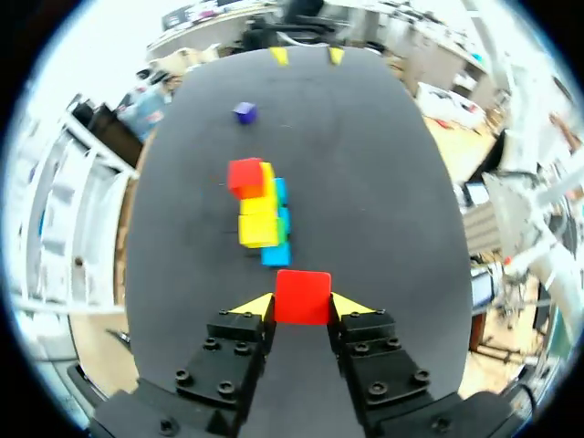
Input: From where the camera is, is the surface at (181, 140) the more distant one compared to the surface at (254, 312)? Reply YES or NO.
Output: YES
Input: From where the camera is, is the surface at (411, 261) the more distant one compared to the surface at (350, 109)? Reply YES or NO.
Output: NO
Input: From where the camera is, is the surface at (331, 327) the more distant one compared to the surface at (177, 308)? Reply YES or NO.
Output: NO
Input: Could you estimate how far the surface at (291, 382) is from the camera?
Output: approximately 21.7 cm
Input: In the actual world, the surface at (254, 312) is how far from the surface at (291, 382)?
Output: approximately 23.8 cm
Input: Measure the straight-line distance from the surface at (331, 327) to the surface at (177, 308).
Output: approximately 28.6 cm
